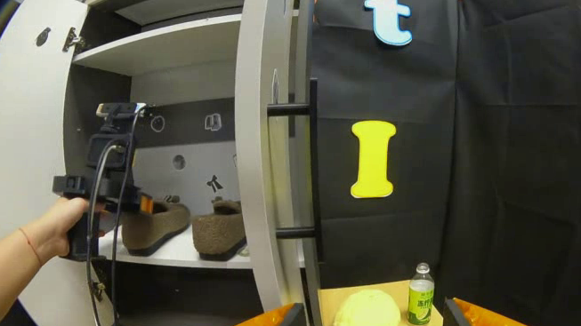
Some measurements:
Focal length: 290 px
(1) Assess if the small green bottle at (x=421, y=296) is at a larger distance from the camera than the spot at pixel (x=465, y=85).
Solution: no
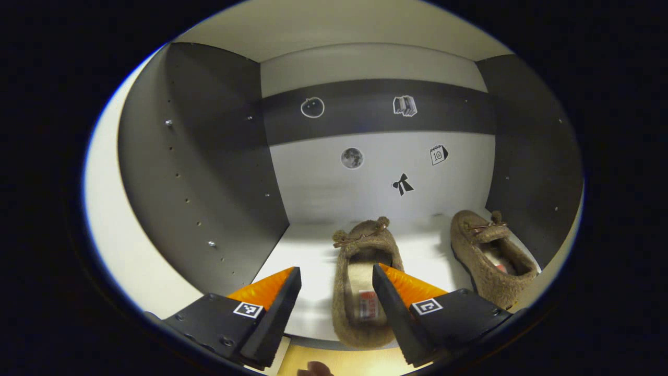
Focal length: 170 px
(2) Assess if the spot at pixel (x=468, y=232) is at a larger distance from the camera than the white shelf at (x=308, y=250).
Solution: no
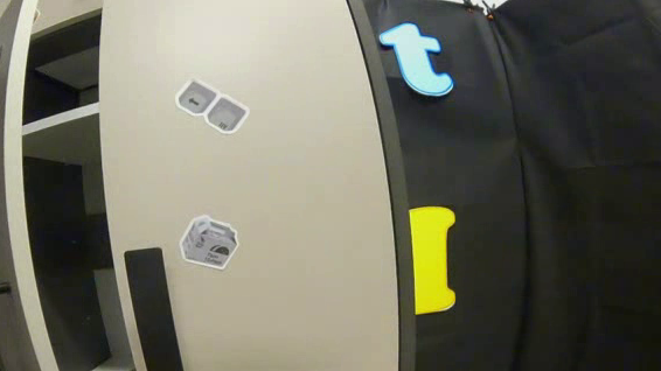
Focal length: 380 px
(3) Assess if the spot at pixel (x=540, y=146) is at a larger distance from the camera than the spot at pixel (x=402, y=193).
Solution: yes
